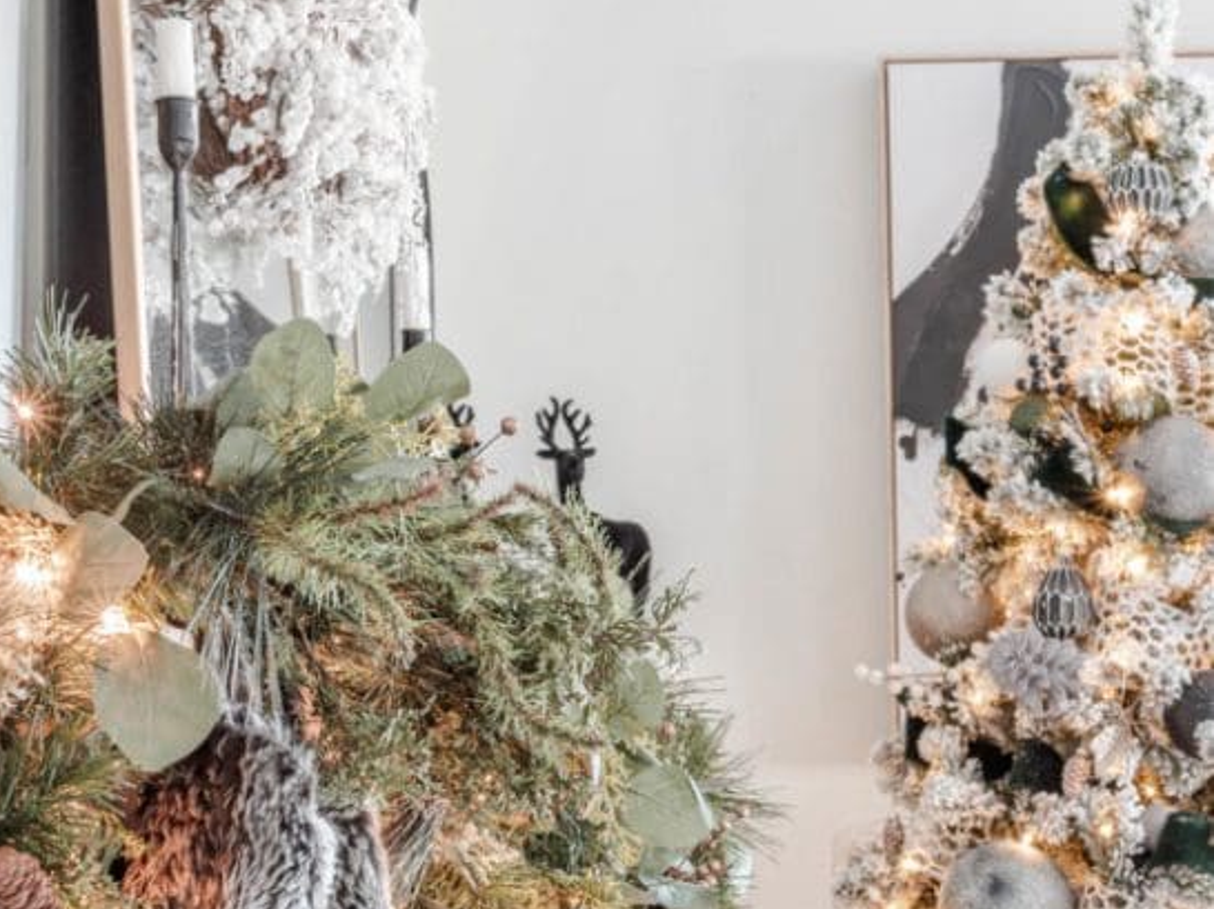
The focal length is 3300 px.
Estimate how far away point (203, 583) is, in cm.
149.8
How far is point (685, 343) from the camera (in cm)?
337.6
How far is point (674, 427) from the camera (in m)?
3.378
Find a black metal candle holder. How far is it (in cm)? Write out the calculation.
Location: (178, 232)
Endpoints: (178, 94), (181, 401)
Size in pixels = √((181 - 178)² + (401 - 94)²) = 307 px
Physical size ≈ 17.3 cm
Distance from the camera = focal length · physical size / size in pixels = 3300 · 17.3 / 307 = 186.0 cm
